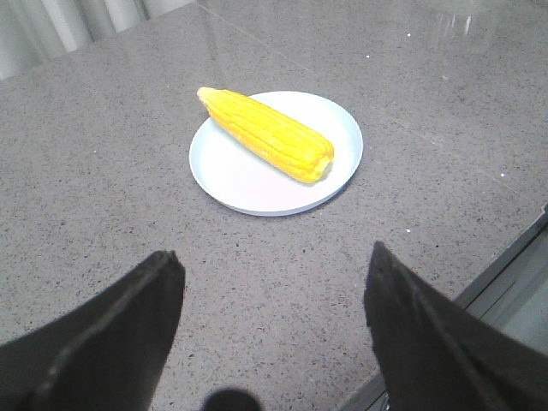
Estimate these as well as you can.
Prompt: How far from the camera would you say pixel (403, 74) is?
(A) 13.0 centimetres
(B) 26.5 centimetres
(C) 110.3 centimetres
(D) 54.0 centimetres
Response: (D) 54.0 centimetres

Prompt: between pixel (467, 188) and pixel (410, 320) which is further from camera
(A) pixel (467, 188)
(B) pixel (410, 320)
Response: (A) pixel (467, 188)

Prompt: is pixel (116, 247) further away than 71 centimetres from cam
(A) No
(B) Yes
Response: (A) No

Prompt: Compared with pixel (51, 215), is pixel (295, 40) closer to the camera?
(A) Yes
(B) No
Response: (B) No

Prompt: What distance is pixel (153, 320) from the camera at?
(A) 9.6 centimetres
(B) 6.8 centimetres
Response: (A) 9.6 centimetres

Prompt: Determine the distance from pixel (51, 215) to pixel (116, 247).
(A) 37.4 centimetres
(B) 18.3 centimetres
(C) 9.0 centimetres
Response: (C) 9.0 centimetres

